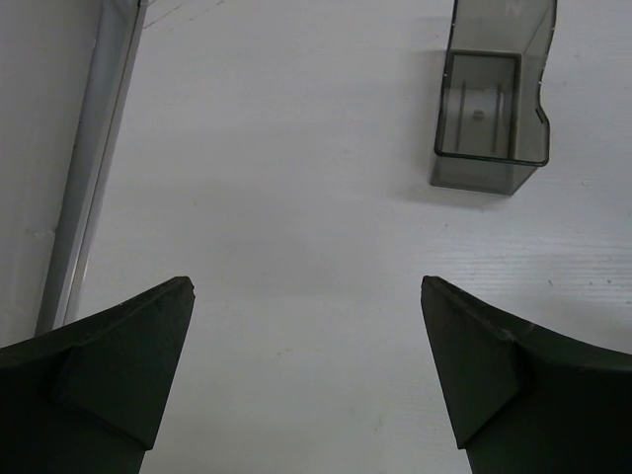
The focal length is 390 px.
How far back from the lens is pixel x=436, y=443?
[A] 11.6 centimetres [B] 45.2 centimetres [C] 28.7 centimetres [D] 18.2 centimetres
[C] 28.7 centimetres
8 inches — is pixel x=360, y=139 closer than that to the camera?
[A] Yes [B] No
[B] No
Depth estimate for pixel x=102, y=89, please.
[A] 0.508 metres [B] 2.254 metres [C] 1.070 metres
[A] 0.508 metres
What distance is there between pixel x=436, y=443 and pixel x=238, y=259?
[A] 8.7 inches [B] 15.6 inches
[A] 8.7 inches
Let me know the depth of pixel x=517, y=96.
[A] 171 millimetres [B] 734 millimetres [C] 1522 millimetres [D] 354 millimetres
[D] 354 millimetres
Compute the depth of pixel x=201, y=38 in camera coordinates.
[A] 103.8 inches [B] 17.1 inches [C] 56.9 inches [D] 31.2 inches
[B] 17.1 inches
